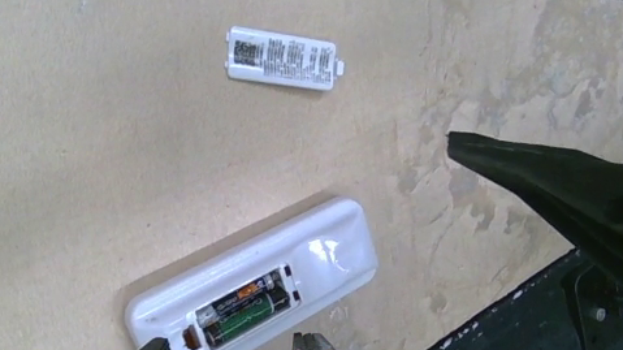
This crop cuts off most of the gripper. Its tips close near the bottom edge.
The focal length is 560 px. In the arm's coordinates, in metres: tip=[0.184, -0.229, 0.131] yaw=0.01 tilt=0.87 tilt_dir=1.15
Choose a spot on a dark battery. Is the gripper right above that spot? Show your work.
Dark battery: pixel (265, 303)
Where the gripper would land: (131, 284)
Gap right in the picture ≈ 0.060 m
Gap up in the picture ≈ -0.011 m
Picture right, in the arm's axes = (cos(yaw), sin(yaw)) = (cos(0.01), sin(0.01)) = (1.000, 0.010)
Picture up, in the arm's axes = (-sin(yaw), cos(yaw)) = (-0.010, 1.000)
Move = gap right · picture right + gap up · picture up = 0.060 · (1.000, 0.010) + (-0.011) · (-0.010, 1.000) = (0.060, -0.010) m
New position = tip + move = (0.184, -0.229) + (0.060, -0.010) = (0.244, -0.239) m
Length of the move = √(0.060² + (-0.010)²) = 0.061 m
Lined up (within 0.02 m)? 0.061 ≥ 0.02, so no
